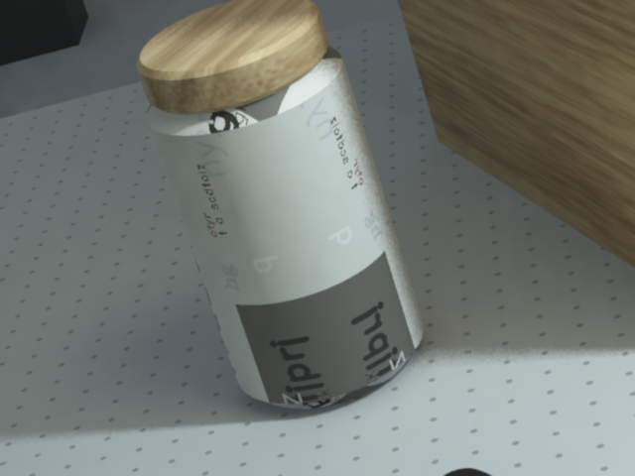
> Depth comparison between the jar located at [280, 201] and the spot at pixel [96, 96]: which is farther?
The spot at pixel [96, 96]
> Tell me how far it is between the spot at pixel [96, 96] and the jar located at [280, 201]. Report lengths in cm.
38.8cm
> I need to know: is the spot at pixel [596, 461] over 100cm from the camera?
No
> Estimate the camera's range to the spot at pixel [413, 101]. Report lengths in cm.
93.8cm
> What is the Euclidean distance between the spot at pixel [51, 345] and the spot at pixel [413, 101] (cm)?
20.6cm
> how far apart the spot at pixel [596, 461] and the spot at pixel [50, 31]
Report lengths in cm.
334.5cm
